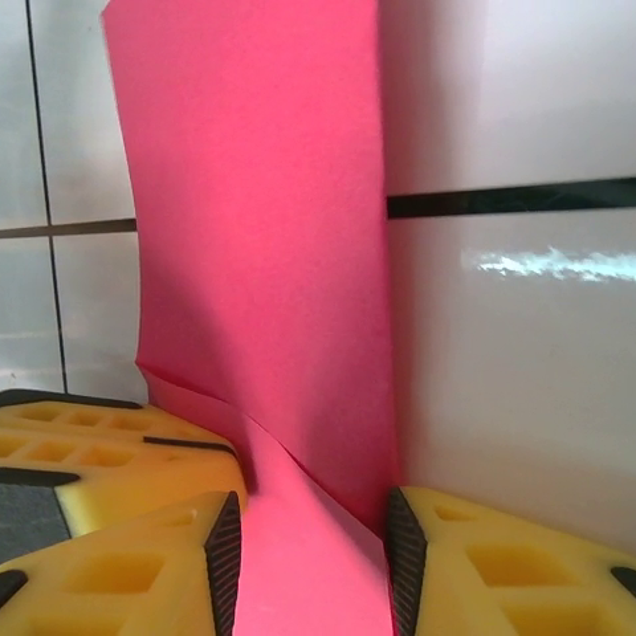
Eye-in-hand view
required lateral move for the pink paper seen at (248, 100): Left
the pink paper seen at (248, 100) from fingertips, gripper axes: Left: 1.3 cm; up: 6.6 cm; forward: 4.7 cm
